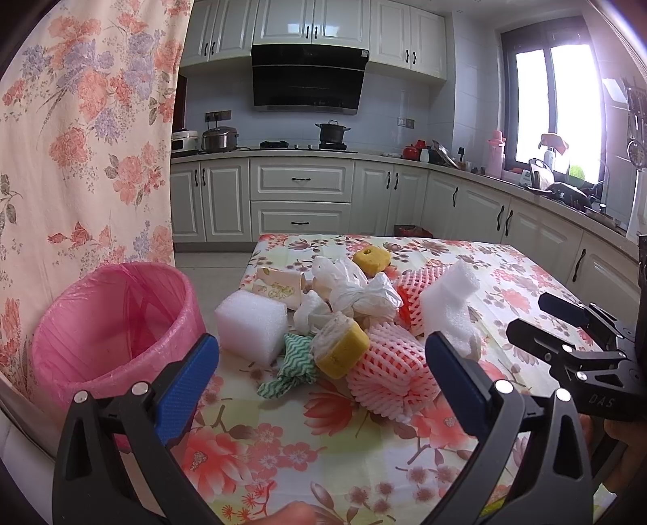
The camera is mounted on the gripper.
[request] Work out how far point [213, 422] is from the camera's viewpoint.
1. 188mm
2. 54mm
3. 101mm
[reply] 1
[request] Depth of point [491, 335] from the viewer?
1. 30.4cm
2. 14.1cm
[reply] 1
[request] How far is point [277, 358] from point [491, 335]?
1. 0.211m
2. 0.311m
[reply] 2
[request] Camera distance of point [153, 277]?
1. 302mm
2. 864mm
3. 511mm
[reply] 1
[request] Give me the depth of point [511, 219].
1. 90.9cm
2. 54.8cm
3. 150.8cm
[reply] 1
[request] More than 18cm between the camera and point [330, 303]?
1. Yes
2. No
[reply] 1
